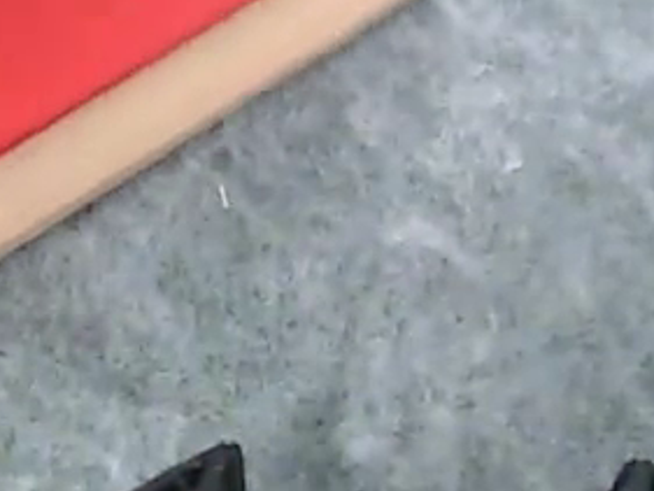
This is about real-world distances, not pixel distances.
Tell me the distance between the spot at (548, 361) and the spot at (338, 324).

roughly 3.2 cm

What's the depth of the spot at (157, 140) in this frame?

roughly 14.0 cm

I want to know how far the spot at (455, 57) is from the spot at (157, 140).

roughly 4.7 cm

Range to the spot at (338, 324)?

roughly 15.0 cm

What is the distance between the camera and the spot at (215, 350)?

roughly 14.7 cm

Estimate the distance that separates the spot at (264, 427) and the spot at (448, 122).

roughly 5.2 cm

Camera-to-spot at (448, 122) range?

roughly 15.6 cm

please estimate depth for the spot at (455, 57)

roughly 15.8 cm

